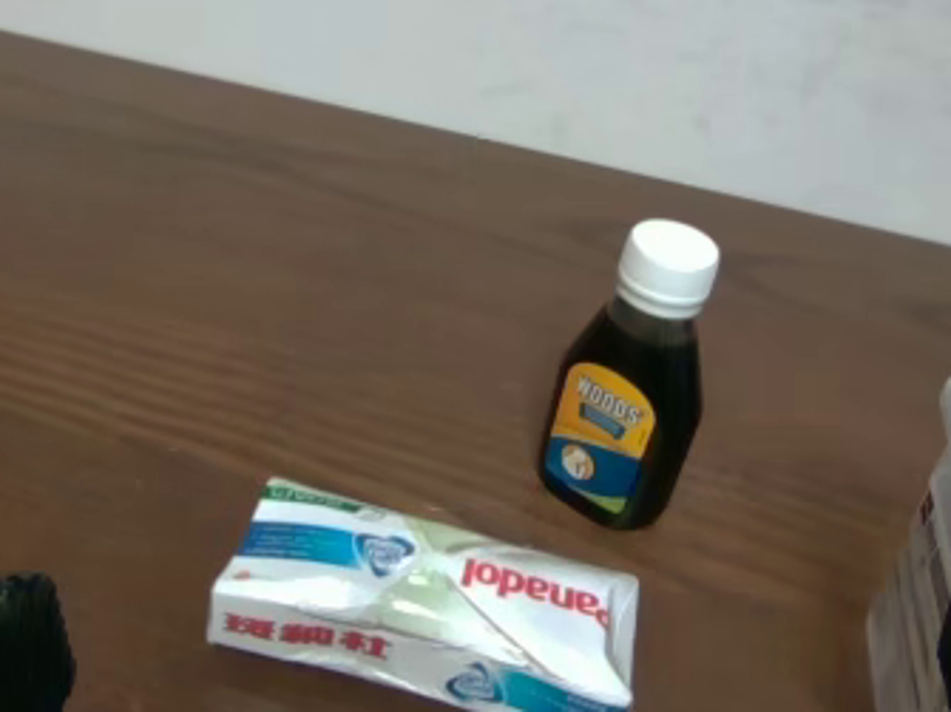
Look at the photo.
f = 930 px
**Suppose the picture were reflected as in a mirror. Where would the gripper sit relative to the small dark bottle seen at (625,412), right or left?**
right

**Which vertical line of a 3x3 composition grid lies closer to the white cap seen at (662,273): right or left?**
right

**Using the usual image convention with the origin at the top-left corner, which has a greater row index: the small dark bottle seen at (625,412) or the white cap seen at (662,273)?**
the small dark bottle

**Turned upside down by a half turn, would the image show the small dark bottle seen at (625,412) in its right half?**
no

